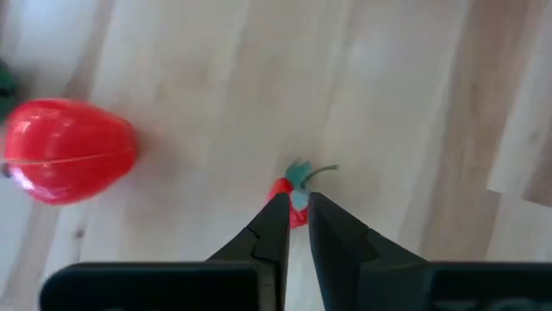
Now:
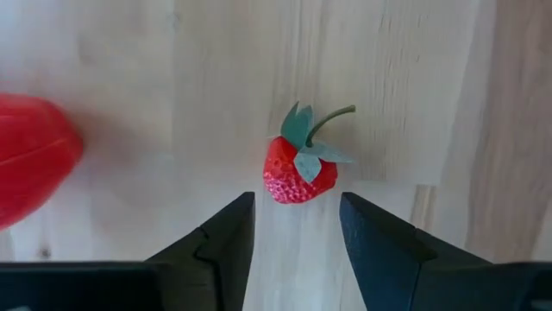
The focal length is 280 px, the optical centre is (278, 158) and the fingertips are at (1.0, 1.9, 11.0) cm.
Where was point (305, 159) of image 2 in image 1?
[298, 195]
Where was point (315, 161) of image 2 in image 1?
[305, 197]
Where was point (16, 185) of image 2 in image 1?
[91, 174]
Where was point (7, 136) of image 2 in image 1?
[99, 140]
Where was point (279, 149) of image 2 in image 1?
[281, 186]
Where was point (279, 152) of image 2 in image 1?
[281, 188]
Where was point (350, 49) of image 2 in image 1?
[344, 125]
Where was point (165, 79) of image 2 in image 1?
[211, 119]
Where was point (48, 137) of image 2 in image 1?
[123, 145]
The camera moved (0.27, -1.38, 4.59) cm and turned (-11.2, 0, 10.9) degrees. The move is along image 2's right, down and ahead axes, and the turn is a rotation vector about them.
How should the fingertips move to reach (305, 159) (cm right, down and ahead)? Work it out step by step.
In image 1: (298, 195)
Lens distortion: small
Without the rotation = (298, 195) rotated by (11.2, 0, -10.9) degrees = (299, 136)
Parallax in y = 136 - 159 = -23 px
Pixels from centre = 136 - 158 = -22 px
Depth = (focal length * move down - pixels from centre * move ahead) / parallax = (280 * (-1.38) - (-22) * 4.59) / (-23) = (-386.4 - (-100.98)) / (-23) = -285.42 / (-23) = 12.4 cm
Right of the camera = (x - centre x) * depth / focal length = (305 - 278) * 12.4 / 280 = 1.2 cm
Down from the camera = (y - centre y) * depth / focal length = (159 - 158) * 12.4 / 280 = 0.0 cm
Offset = (right, down, depth) - fingertips = (1.2, 0.0, 12.4) - (1.0, 1.9, 11.0) = (0.2, -1.9, 1.4) cm
Between the fingers? no
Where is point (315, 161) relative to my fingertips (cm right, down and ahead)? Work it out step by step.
In image 1: (305, 197)
Lens distortion: small
Without the rotation = (305, 197) rotated by (11.2, 0, -10.9) degrees = (306, 137)
Parallax in y = 137 - 161 = -24 px
Pixels from centre = 137 - 158 = -21 px
Depth = (focal length * move down - pixels from centre * move ahead) / parallax = (280 * (-1.38) - (-21) * 4.59) / (-24) = (-386.4 - (-96.39)) / (-24) = -290.01 / (-24) = 12.1 cm
Right of the camera = (x - centre x) * depth / focal length = (315 - 278) * 12.1 / 280 = 1.6 cm
Down from the camera = (y - centre y) * depth / focal length = (161 - 158) * 12.1 / 280 = 0.1 cm
Offset = (right, down, depth) - fingertips = (1.6, 0.1, 12.1) - (1.0, 1.9, 11.0) = (0.6, -1.8, 1.1) cm
Between the fingers? no
